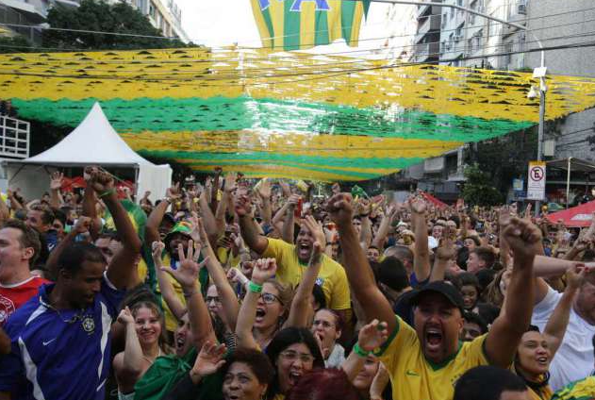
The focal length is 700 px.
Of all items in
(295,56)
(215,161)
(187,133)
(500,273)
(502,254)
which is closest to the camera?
(500,273)

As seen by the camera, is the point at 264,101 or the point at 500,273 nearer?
the point at 500,273

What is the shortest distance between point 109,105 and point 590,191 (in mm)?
24011

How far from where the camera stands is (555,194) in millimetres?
35213

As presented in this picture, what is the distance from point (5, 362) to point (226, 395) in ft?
3.56

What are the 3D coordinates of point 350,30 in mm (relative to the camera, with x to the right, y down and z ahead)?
(1210, -3878, 16023)

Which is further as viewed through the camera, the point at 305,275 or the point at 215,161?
the point at 215,161

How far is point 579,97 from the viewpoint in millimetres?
14788

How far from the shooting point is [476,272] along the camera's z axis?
7150 mm

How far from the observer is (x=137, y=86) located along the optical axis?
15486 millimetres

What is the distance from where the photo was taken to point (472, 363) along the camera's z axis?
322cm

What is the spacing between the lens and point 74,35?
3717cm

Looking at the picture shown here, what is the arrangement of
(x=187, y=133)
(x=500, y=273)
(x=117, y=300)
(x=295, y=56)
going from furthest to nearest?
(x=187, y=133) → (x=295, y=56) → (x=500, y=273) → (x=117, y=300)

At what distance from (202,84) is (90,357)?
11938 millimetres

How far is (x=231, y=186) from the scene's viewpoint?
24.4 feet

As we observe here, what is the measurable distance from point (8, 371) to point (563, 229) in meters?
9.64

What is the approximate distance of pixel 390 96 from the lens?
595 inches

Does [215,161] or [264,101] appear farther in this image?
[215,161]

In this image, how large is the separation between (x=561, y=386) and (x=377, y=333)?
1.53 m

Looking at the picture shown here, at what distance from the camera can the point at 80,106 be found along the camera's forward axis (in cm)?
1847

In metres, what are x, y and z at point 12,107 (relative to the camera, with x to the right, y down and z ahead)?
(-8.10, -2.64, 19.87)

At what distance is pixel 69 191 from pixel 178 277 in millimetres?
13366

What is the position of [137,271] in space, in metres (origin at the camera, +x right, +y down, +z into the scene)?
(-1.24, 0.55, 5.43)
